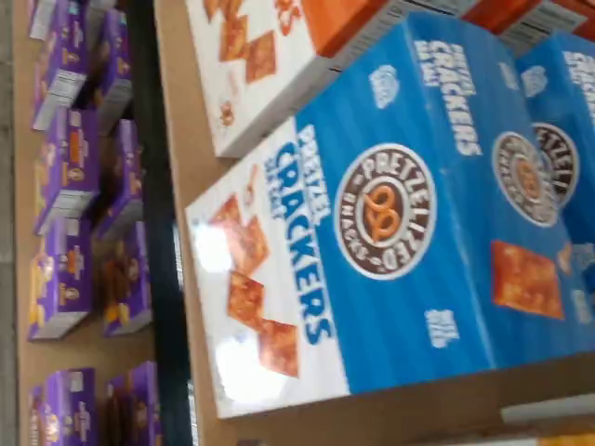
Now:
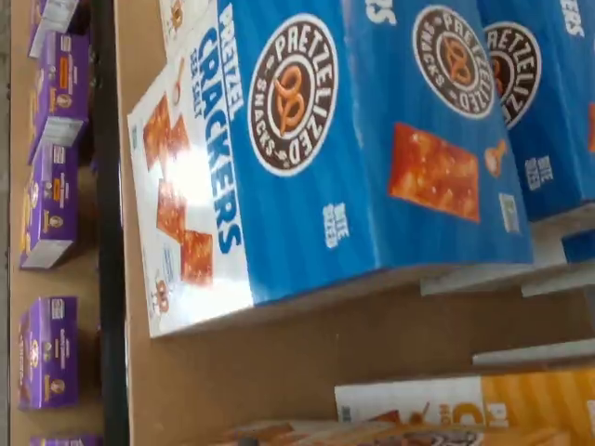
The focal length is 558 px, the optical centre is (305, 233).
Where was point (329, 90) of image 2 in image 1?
[426, 210]
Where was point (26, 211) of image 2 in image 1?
[36, 282]
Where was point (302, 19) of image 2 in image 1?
[392, 147]
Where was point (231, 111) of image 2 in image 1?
[315, 217]
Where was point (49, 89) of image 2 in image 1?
[61, 164]
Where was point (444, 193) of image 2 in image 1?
[536, 298]
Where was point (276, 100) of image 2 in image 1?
[367, 213]
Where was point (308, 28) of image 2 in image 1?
[398, 155]
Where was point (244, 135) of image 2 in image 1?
[332, 239]
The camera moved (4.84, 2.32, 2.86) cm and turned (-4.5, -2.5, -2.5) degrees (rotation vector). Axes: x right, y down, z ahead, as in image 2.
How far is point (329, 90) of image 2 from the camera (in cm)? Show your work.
Match in image 1: (426, 210)
Lens distortion: small
Corrected for the turn = (426, 210) rotated by (4.5, 2.5, 2.5) degrees = (454, 171)
Parallax in x = 454 - 329 = 125 px
Pixels from centre = 454 - 305 = 149 px
Depth = (focal length * move right - pixels from centre * move ahead) / parallax = (558 * 4.84 - 149 * 2.86) / 125 = (2700.72 - 426.14) / 125 = 2274.58 / 125 = 18.2 cm
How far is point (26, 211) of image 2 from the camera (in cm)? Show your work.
Match in image 1: (36, 282)
Lens distortion: small
Corrected for the turn = (36, 282) rotated by (4.5, 2.5, 2.5) degrees = (65, 227)
Parallax in x = 65 - 26 = 39 px
Pixels from centre = 65 - 305 = -240 px
Depth = (focal length * move right - pixels from centre * move ahead) / parallax = (558 * 4.84 - (-240) * 2.86) / 39 = (2700.72 - (-686.4)) / 39 = 3387.12 / 39 = 86.8 cm
